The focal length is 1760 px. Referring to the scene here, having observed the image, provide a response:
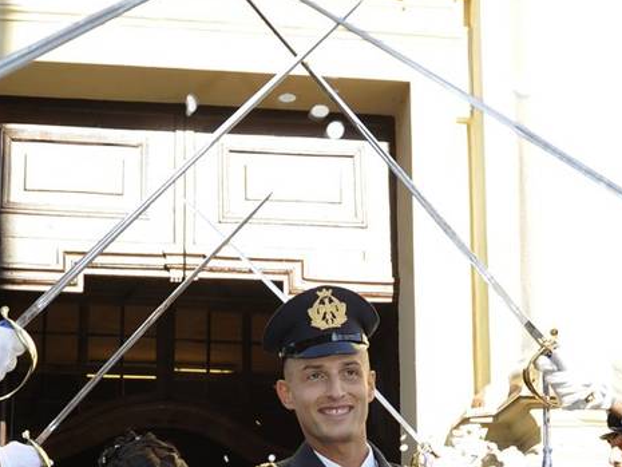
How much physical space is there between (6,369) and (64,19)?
4350 millimetres

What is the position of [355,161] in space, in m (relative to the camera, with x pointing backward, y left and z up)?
(-8.21, -0.21, 0.34)

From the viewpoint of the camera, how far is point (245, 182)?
803cm

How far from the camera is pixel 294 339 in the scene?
4224 millimetres

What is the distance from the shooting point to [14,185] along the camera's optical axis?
790cm

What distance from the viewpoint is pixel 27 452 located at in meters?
4.19

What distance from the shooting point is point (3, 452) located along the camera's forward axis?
4154 mm

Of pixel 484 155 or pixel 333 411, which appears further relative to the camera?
pixel 484 155

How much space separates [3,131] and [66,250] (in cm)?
65

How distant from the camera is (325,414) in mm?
4109

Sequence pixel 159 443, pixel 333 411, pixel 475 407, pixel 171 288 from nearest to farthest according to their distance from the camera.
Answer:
1. pixel 333 411
2. pixel 159 443
3. pixel 475 407
4. pixel 171 288

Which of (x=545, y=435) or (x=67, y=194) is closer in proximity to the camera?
(x=545, y=435)

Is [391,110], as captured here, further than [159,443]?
Yes

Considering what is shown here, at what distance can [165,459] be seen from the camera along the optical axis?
4.80 meters

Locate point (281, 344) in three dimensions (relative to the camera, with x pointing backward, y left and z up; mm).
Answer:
(-4270, 72, -270)

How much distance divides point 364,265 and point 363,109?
761 mm

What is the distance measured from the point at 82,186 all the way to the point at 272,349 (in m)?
3.77

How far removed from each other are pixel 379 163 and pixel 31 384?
148 inches

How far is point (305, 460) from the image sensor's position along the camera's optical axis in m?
4.10

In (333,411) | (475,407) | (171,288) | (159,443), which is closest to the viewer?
(333,411)

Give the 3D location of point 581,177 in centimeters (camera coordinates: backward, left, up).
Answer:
(-745, -114, 24)

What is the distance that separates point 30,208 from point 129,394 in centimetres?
346

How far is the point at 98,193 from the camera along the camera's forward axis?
26.1 feet
